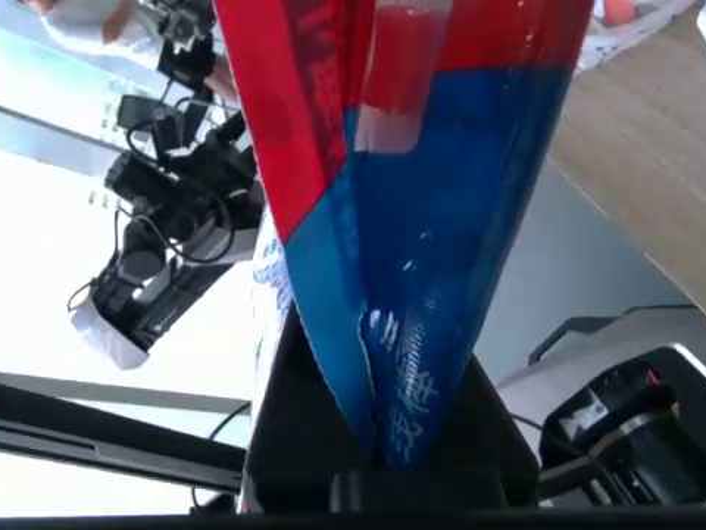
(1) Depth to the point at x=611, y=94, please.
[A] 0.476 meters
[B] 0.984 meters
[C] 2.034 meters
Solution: A
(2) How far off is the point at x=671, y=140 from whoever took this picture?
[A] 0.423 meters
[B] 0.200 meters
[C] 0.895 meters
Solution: A
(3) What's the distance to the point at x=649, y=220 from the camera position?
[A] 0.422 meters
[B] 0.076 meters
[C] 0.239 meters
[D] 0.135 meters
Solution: A
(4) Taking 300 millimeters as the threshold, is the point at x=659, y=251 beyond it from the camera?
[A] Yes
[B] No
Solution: A
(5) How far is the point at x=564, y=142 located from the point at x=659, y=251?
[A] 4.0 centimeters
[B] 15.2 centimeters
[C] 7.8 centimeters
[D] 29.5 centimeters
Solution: B
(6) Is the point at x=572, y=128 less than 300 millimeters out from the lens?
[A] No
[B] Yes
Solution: A
